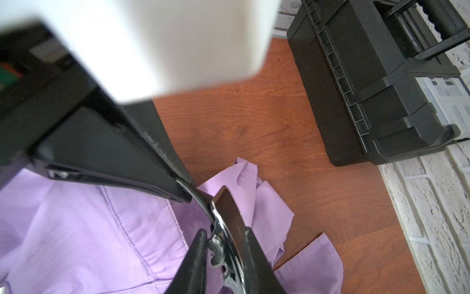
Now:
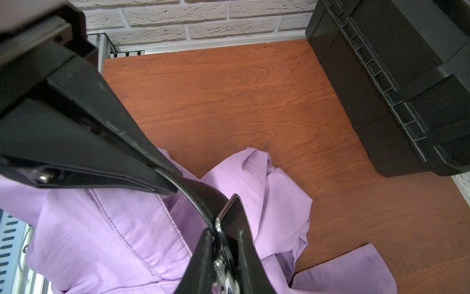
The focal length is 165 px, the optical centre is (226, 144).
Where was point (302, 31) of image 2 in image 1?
[284, 32]
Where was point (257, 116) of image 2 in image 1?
[237, 101]
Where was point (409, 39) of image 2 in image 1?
[366, 52]
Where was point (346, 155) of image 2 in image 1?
[309, 146]
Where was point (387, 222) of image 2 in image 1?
[333, 202]
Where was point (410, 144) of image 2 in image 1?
[357, 138]
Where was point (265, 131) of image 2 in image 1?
[244, 116]
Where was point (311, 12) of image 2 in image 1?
[293, 16]
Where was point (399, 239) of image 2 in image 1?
[340, 216]
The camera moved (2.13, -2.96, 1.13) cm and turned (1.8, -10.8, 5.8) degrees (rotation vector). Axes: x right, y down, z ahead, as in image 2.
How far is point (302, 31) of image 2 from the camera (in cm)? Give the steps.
Match in image 1: (284, 32)
Lens distortion: small, but non-square pixels can throw off triangulation
Depth by eye ≈ 50.4 cm
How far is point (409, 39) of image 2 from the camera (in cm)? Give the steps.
Match in image 1: (366, 52)
Lens distortion: small, but non-square pixels can throw off triangulation
Depth by eye ≈ 22.0 cm
